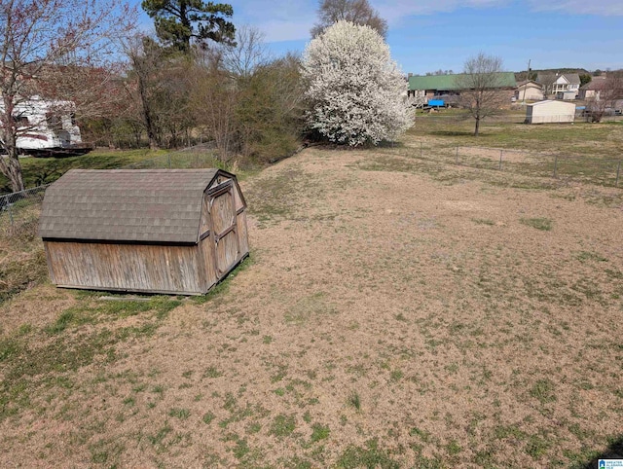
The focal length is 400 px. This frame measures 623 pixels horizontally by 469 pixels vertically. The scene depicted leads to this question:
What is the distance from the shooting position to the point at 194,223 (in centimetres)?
826

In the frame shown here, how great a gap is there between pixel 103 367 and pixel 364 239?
783cm

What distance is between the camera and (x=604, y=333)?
7312mm

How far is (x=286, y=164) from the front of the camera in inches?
993

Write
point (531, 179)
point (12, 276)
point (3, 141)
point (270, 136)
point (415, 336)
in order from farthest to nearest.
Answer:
point (270, 136)
point (531, 179)
point (3, 141)
point (12, 276)
point (415, 336)

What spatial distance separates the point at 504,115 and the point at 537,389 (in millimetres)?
60286

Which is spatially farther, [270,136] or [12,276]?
[270,136]

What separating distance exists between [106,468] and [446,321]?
6042mm

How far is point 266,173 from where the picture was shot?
22.6 m

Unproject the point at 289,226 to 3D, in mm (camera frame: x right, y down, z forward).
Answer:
(-750, -284, 13773)

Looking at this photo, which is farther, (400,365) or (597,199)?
(597,199)

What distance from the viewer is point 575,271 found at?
32.1 feet

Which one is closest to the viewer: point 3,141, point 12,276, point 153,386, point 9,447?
point 9,447

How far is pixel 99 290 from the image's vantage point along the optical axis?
9.25m

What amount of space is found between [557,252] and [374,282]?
213 inches

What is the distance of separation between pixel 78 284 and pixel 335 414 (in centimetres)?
688

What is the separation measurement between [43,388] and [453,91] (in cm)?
8456

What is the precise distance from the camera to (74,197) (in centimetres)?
906

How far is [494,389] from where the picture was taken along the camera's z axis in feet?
19.8

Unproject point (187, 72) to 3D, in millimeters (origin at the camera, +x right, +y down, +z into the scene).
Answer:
(-8013, -10464, 25953)

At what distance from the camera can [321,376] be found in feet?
21.1

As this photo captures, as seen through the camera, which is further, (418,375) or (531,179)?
(531,179)

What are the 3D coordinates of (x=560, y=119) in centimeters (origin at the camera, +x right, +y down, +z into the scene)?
(2902, -1346, 4691)
